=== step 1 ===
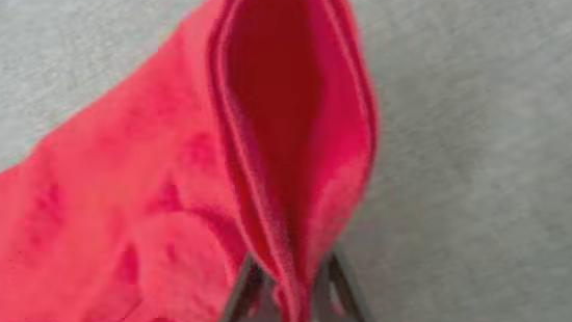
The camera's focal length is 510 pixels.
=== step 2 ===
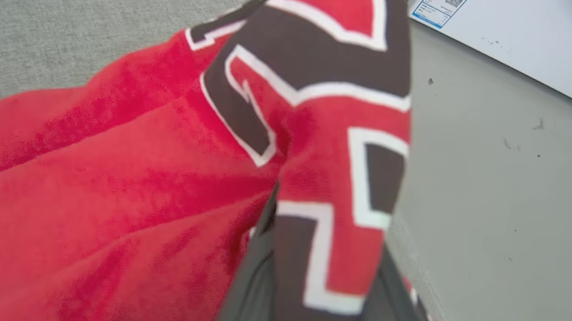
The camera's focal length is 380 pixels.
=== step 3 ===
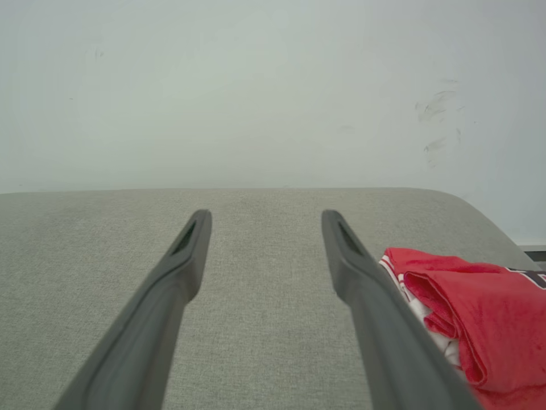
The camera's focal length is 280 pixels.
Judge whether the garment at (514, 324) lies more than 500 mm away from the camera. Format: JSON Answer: {"estimate": false}
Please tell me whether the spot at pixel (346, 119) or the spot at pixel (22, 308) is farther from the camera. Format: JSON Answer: {"estimate": "spot at pixel (346, 119)"}
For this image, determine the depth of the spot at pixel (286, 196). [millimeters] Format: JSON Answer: {"estimate_mm": 506}
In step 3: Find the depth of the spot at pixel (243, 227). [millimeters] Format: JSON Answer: {"estimate_mm": 409}
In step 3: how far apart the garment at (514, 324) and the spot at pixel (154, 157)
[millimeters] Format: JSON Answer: {"estimate_mm": 725}
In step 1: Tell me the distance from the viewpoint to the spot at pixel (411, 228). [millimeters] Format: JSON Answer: {"estimate_mm": 161}
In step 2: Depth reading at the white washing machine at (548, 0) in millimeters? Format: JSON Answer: {"estimate_mm": 618}
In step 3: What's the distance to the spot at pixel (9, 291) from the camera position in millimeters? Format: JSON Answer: {"estimate_mm": 313}
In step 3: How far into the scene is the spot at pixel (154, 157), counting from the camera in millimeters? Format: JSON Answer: {"estimate_mm": 701}
